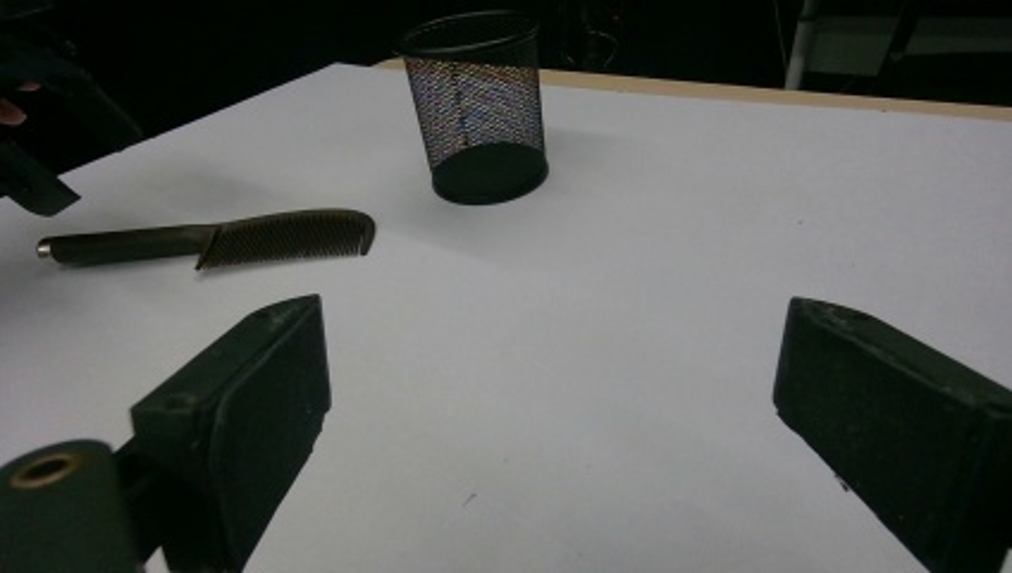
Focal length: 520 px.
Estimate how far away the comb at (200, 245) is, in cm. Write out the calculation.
Physical size ≈ 21.0 cm
Edges: (52, 259), (372, 229)
Size in the image = √((372 − 52)² + (259 − 229)²) = 321 px
Distance = focal length × physical size / size in the image = 520 × 21.0 / 321 = 34.0 cm
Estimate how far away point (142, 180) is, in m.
0.445
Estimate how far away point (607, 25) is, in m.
1.881
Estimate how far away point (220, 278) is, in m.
0.311
